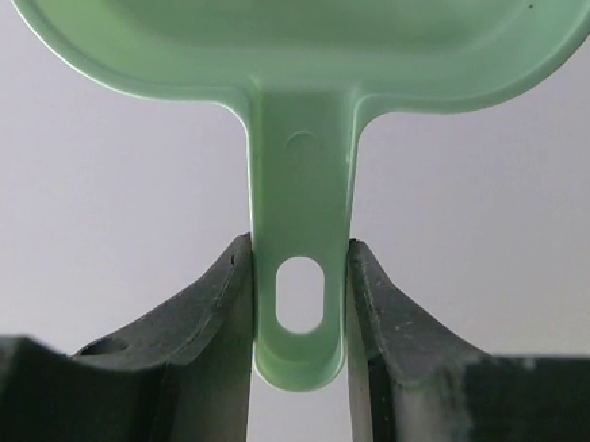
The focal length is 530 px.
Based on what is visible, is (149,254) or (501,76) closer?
(501,76)

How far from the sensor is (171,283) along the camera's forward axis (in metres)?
0.491

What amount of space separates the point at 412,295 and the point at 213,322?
0.411 meters

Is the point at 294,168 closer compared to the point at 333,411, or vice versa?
the point at 294,168

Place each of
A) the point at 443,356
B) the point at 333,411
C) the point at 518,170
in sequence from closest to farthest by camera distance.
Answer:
the point at 443,356
the point at 518,170
the point at 333,411

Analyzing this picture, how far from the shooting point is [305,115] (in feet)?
0.408

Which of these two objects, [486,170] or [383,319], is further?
[486,170]

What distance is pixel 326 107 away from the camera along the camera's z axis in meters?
0.124

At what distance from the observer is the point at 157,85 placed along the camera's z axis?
0.121m

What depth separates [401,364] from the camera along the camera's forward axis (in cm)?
7.0

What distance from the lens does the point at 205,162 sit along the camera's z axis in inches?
18.40

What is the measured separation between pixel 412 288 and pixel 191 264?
0.200 metres

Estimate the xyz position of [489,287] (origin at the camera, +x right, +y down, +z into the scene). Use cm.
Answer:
(17.7, 6.0, 47.6)

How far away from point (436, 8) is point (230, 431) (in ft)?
0.356

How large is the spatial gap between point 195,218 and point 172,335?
0.396 metres

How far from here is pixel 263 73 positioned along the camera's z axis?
127 millimetres

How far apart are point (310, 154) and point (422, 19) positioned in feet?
0.151

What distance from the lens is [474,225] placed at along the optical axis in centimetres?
46.7

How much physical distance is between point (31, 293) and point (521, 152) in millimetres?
459

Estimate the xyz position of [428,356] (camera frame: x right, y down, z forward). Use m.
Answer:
(0.019, 0.019, 0.074)

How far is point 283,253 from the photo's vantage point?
135 mm

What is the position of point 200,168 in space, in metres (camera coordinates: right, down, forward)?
(-0.082, -0.047, 0.468)

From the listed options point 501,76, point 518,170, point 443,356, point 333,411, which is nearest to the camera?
point 443,356
